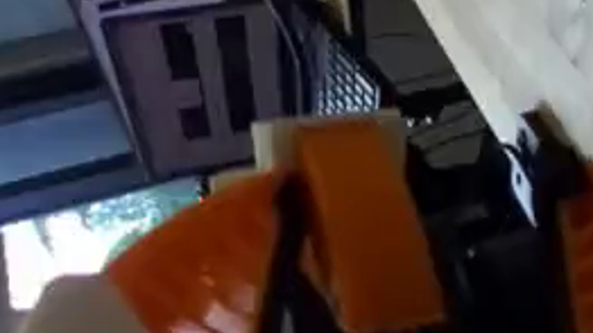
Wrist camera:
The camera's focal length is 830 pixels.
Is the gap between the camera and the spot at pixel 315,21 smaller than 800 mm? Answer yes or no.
no

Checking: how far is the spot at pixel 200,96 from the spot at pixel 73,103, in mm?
approximately 2887 mm

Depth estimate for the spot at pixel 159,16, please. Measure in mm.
approximately 1144 mm

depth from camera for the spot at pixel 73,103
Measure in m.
approximately 3.965 m

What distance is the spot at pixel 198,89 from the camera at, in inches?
approximately 47.7 in

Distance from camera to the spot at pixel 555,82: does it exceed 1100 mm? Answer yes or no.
no

